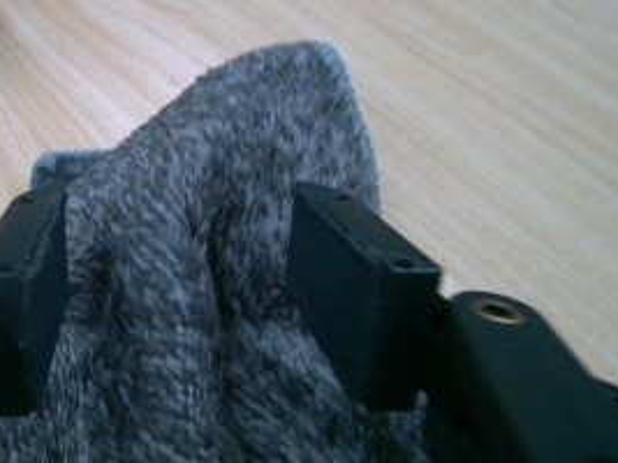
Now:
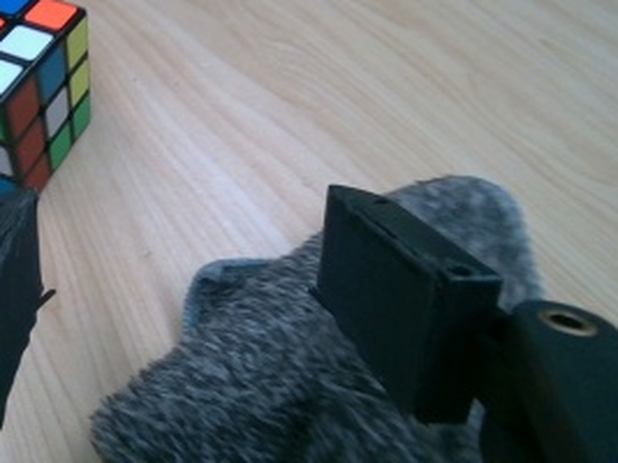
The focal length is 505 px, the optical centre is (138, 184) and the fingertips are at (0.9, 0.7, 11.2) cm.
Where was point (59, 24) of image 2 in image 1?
out of view
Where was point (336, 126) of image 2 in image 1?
[208, 26]
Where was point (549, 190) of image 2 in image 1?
[417, 65]
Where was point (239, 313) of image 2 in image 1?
[70, 191]
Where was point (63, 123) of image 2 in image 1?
out of view
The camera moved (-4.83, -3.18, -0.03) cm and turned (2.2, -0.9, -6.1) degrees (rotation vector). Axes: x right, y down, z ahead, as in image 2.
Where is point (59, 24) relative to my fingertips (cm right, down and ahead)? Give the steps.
In image 1: out of view, so can't triangulate
Depth by eye ≈ 17.3 cm
Right of the camera = (x − centre x) × depth / focal length = (59 − 138) × 17.3 / 505 = -2.7 cm
Down from the camera = (y − centre y) × depth / focal length = (24 − 184) × 17.3 / 505 = -5.5 cm
From the fingertips = (right, down, depth) − fingertips = (-2.7, -5.5, 17.3) − (0.9, 0.7, 11.2) = (-3.6, -6.2, 6.1) cm
Would closing now pinch that exact spot? no
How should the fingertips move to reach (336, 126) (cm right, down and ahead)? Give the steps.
In image 1: (208, 26)
Lens distortion: small
With the camera's turn undone = (208, 26) rotated by (-2.2, 0.9, 6.1) degrees = (231, 55)
Shift in x = 231 − 336 = -105 px
Pixels from centre = 231 − 138 = 93 px
Depth = (focal length × move right − pixels from centre × move ahead) / shift = (505 × (-4.83) − 93 × (-0.03)) / (-105) = (-2439.15 − (-2.79)) / (-105) = -2436.36 / (-105) = 23.2 cm
Right of the camera = (x − centre x) × depth / focal length = (336 − 138) × 23.2 / 505 = 9.1 cm
Down from the camera = (y − centre y) × depth / focal length = (126 − 184) × 23.2 / 505 = -2.7 cm
From the fingertips = (right, down, depth) − fingertips = (9.1, -2.7, 23.2) − (0.9, 0.7, 11.2) = (8.2, -3.4, 12.0) cm
Would closing now pinch that exact spot? no
